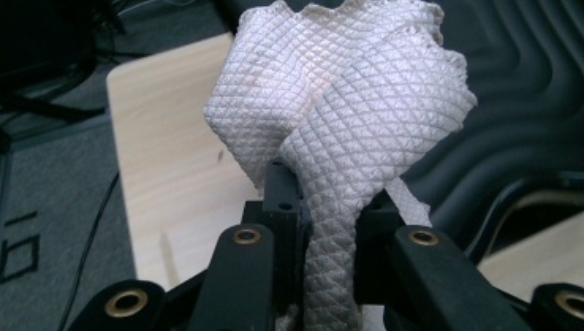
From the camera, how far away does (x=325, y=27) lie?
104 millimetres

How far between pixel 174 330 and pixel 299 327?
3.5cm

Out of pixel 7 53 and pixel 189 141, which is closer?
pixel 189 141

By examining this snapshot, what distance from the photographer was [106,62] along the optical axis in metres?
1.49

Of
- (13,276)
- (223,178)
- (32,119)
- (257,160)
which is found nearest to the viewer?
(257,160)

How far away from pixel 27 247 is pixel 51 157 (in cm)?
34.4

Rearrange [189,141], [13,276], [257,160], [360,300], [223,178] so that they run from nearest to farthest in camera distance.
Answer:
[360,300] < [257,160] < [223,178] < [189,141] < [13,276]

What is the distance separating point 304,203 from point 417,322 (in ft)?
0.12

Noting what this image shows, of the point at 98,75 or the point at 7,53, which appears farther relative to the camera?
the point at 98,75

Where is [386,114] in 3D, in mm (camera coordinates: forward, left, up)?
(82, -23, 12)

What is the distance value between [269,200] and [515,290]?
303mm

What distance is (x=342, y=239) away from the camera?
0.266 feet

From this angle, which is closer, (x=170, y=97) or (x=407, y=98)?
(x=407, y=98)

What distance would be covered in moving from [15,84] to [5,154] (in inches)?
12.87

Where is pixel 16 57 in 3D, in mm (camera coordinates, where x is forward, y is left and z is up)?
(1288, 1056, 413)

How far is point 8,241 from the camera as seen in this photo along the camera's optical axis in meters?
1.03

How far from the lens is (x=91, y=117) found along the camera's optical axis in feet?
4.27

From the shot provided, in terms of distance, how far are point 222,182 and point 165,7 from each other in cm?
168.3

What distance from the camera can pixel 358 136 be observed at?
0.08 m

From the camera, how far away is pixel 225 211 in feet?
1.14

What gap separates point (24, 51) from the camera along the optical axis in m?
1.28

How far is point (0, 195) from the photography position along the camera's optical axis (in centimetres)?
111.5

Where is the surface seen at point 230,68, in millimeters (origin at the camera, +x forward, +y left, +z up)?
(99, 18, 28)
